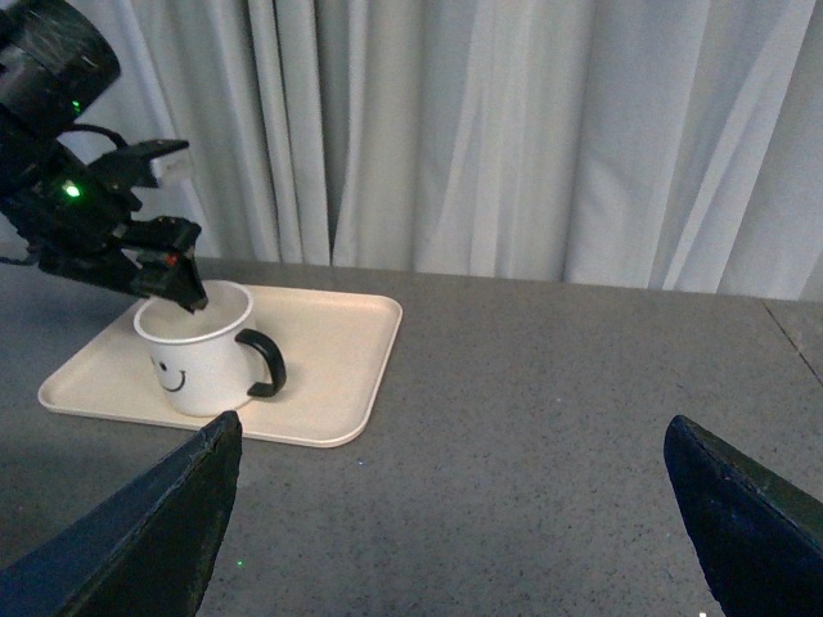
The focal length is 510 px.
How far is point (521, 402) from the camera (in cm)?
46.0
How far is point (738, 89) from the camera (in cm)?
46.5
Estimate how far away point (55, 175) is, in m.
0.336
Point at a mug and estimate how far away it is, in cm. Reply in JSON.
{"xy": [212, 360], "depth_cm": 40.8}
